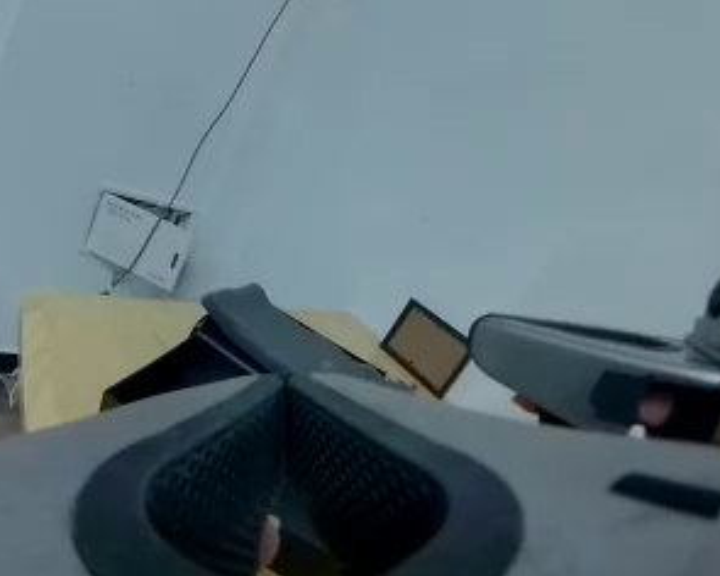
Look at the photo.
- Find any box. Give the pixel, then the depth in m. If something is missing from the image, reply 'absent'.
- (228,333), 0.366 meters
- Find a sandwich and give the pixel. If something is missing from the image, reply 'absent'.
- absent
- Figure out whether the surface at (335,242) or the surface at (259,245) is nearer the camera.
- the surface at (335,242)
